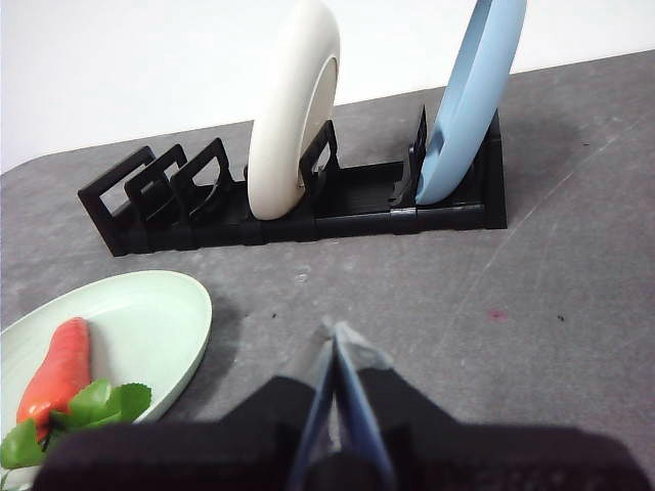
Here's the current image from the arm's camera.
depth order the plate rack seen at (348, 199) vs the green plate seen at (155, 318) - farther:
The plate rack.
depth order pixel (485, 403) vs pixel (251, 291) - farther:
Pixel (251, 291).
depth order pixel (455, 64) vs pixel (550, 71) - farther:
Pixel (550, 71).
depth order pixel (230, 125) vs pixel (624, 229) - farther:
Pixel (230, 125).
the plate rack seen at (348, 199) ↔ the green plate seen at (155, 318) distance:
22 centimeters.
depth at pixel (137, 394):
28 centimeters.
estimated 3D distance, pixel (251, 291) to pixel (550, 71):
55 centimeters.
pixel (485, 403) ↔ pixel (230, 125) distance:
71 centimeters.
